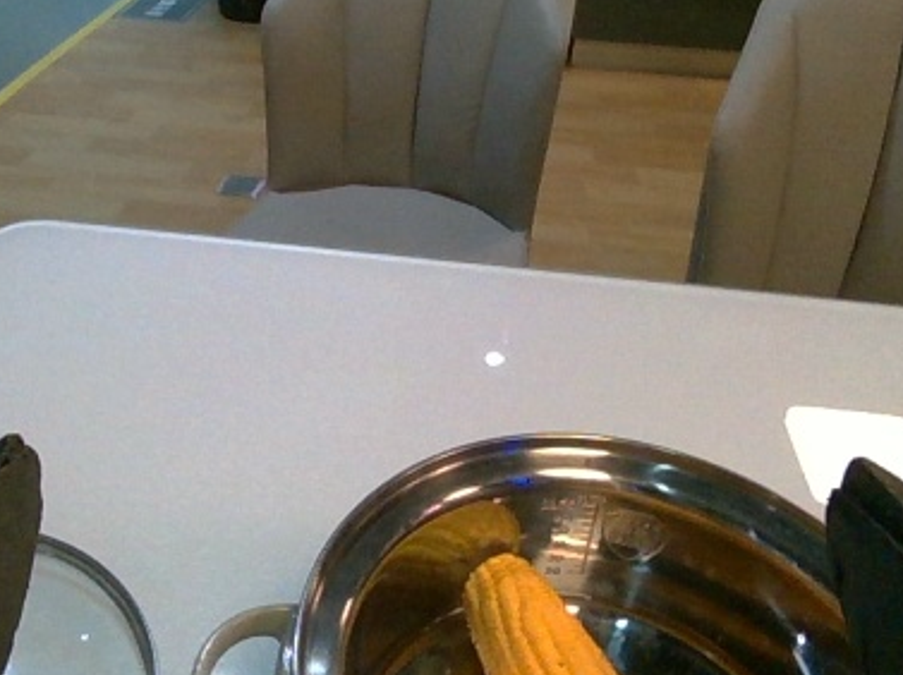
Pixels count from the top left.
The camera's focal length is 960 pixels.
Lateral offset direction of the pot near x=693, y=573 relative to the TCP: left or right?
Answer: right
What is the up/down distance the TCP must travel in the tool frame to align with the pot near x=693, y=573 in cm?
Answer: 24.6 down
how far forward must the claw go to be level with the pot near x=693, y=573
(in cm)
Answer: 21.4
